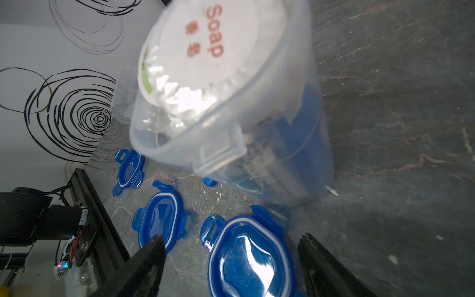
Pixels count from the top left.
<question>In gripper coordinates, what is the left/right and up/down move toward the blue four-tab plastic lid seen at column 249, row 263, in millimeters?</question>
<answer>right 15 mm, then down 70 mm</answer>
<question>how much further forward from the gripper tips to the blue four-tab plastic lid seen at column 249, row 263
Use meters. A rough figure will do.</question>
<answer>0.03 m</answer>
